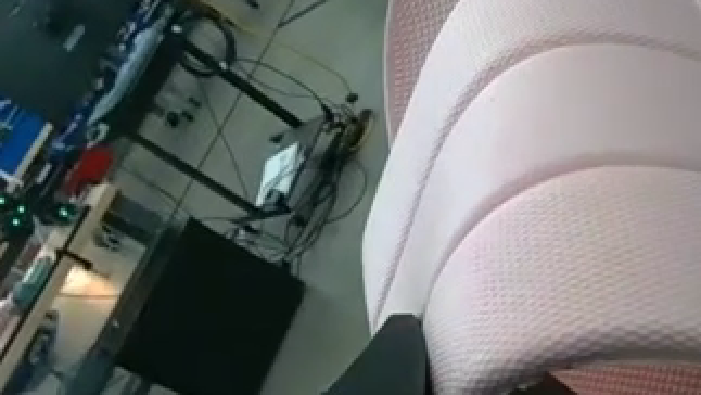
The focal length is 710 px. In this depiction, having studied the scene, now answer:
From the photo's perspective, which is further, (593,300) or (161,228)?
(161,228)

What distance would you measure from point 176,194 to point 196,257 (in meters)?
1.008

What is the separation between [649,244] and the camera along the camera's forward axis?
0.276 feet

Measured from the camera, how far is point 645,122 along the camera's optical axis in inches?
3.78

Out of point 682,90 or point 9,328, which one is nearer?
point 682,90

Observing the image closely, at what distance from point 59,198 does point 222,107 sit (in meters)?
1.636

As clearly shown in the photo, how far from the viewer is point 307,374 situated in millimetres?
2554

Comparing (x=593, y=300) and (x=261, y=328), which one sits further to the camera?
(x=261, y=328)

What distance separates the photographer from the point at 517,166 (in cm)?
10.0

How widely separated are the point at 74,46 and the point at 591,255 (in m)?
3.288

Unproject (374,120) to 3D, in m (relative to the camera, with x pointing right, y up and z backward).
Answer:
(0.111, 0.352, -3.252)

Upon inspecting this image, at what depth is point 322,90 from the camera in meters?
3.810

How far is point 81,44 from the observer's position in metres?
3.082

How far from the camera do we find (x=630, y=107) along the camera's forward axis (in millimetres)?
98

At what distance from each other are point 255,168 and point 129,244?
0.826 m

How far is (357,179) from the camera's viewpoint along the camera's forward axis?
3.077 meters

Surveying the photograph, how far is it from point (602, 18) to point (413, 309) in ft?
0.178

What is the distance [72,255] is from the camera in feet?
9.003

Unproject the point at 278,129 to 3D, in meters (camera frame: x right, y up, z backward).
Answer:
(-0.374, 0.357, -3.727)

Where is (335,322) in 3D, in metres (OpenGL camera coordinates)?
(-0.055, -0.463, -2.596)

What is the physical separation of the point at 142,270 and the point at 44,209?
2.225 feet

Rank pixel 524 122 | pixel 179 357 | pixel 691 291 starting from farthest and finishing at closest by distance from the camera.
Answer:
pixel 179 357
pixel 524 122
pixel 691 291

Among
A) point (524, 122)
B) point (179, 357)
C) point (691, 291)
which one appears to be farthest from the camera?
point (179, 357)
